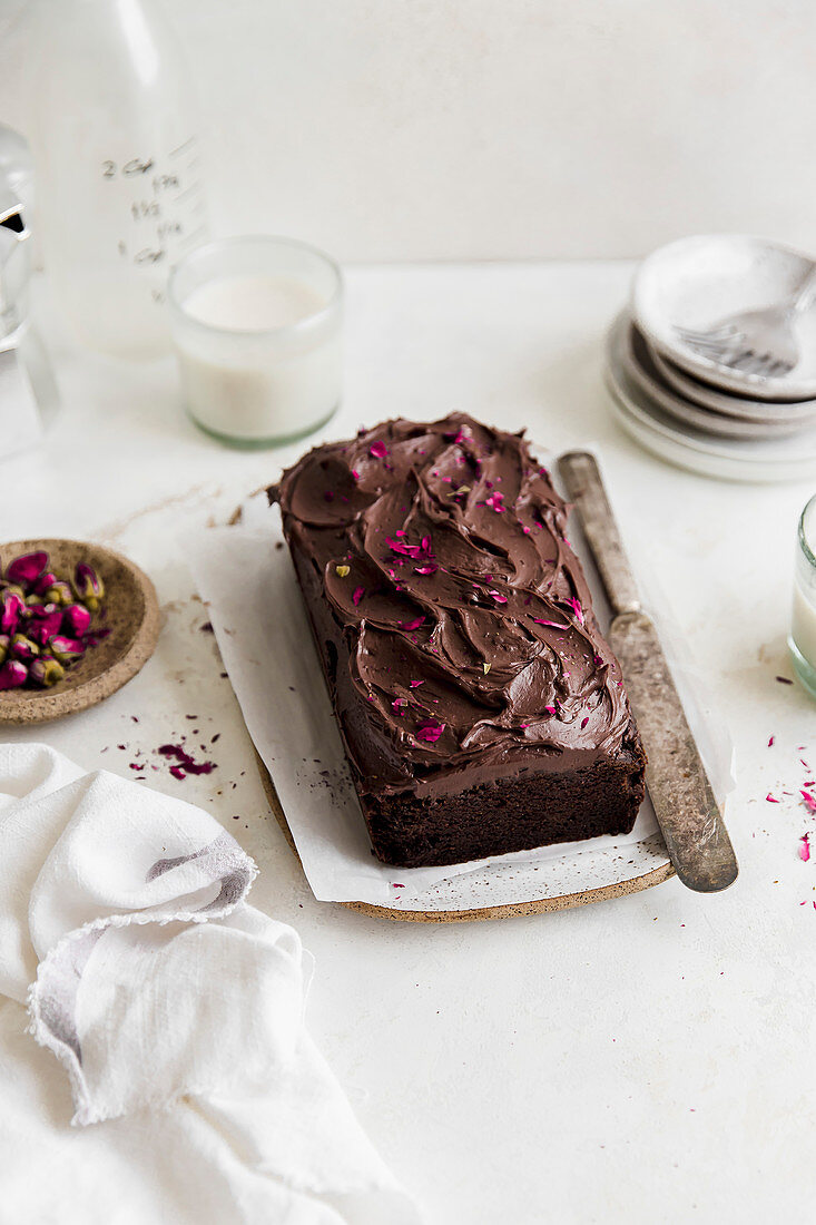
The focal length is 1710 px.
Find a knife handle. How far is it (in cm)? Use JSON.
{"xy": [600, 528], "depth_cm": 78.8}
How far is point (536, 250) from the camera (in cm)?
95.7
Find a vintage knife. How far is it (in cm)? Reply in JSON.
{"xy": [655, 697], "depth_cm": 72.3}
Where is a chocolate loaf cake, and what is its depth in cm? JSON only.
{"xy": [458, 642], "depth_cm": 67.6}
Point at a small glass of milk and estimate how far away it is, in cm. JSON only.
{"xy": [258, 339], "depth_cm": 80.3}
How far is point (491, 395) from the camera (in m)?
0.89
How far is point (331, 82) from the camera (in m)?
0.87
